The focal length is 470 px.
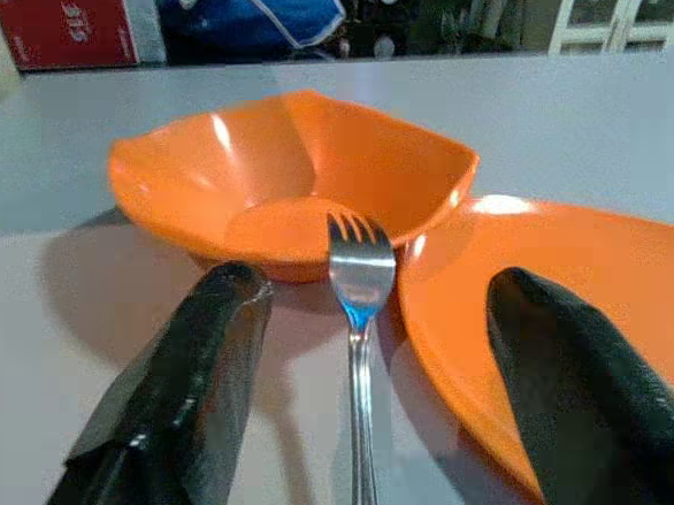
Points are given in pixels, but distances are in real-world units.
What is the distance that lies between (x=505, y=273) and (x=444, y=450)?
0.328 ft

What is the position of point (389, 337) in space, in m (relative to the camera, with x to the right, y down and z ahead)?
(0.024, 0.039, 0.218)

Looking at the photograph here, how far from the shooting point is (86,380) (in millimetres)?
195

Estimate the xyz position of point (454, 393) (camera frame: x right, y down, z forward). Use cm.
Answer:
(4.7, 5.6, 18.5)

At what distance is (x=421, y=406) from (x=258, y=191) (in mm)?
181

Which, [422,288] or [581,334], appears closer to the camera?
[581,334]

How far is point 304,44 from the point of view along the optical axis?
73.3 centimetres

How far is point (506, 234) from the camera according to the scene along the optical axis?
281mm

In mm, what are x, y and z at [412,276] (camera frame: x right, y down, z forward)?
(39, 12, 241)

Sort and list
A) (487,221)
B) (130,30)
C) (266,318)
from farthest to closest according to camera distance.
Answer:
(130,30)
(487,221)
(266,318)

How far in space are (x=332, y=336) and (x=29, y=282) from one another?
0.165 m

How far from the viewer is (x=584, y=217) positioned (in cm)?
29.4

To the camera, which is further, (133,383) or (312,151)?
(312,151)

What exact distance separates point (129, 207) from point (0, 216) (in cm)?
15.0

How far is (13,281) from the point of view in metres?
0.249

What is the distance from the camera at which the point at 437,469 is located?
16.5 centimetres

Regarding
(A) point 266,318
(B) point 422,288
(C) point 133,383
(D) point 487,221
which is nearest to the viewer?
(C) point 133,383

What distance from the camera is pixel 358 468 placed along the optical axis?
0.164 metres

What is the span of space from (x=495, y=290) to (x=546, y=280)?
1.3 cm

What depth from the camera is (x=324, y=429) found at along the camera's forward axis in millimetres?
177

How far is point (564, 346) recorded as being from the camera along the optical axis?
72mm

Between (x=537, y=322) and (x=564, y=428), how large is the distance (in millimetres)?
17
